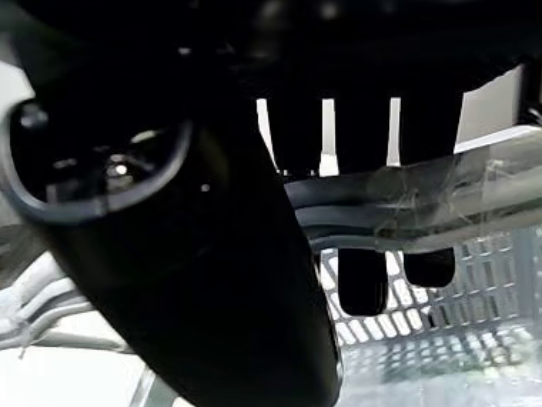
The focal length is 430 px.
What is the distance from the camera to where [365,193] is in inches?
3.62

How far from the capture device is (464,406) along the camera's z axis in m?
0.299

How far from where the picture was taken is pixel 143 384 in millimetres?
227

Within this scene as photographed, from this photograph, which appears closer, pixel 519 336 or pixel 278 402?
pixel 278 402

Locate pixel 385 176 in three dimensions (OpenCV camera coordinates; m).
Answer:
(0.025, -0.006, 0.091)

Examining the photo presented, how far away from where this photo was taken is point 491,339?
1.061 feet

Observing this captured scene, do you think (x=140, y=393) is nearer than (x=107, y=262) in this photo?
No

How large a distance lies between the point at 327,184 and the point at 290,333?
34 millimetres

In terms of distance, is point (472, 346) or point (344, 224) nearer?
point (344, 224)

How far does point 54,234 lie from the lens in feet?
0.201

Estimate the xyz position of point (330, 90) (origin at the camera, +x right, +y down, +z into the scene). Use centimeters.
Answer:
(1.0, -1.9, 7.3)

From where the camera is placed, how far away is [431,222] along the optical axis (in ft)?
0.280

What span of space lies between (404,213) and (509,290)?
0.298 meters

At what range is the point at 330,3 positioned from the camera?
0.177 ft

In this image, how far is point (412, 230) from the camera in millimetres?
87

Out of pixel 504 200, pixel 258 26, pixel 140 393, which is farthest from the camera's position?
pixel 140 393

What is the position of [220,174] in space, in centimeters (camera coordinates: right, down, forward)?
(-0.7, -0.4, 6.2)

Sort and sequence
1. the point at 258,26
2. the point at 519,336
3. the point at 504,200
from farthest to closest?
the point at 519,336 → the point at 504,200 → the point at 258,26

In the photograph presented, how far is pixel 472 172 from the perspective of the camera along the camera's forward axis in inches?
3.36

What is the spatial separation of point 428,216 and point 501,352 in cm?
29.4

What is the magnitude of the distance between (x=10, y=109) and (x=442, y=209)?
2.93 inches

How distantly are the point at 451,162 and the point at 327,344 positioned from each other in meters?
0.046
